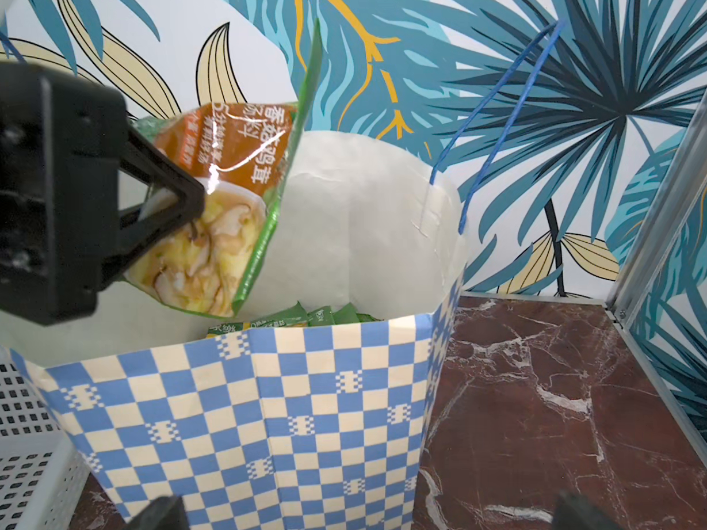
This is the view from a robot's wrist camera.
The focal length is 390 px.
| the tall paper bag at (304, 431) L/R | left |
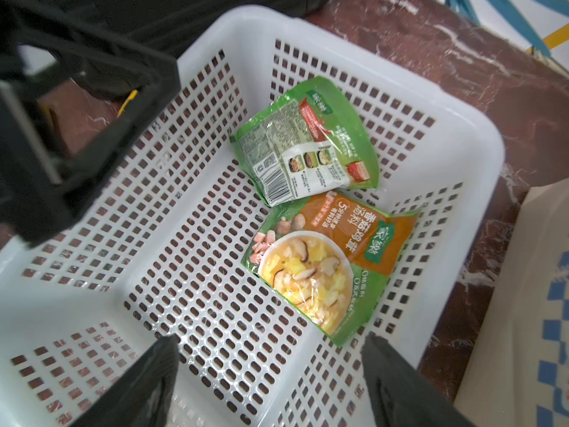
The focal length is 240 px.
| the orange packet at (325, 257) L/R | right |
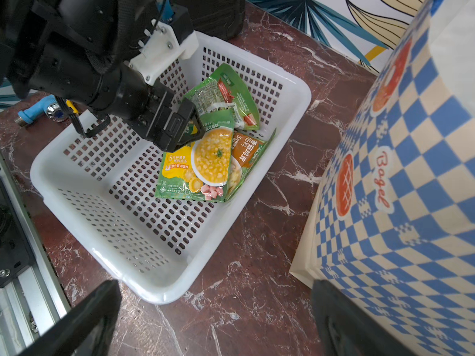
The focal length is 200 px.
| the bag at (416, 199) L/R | right |
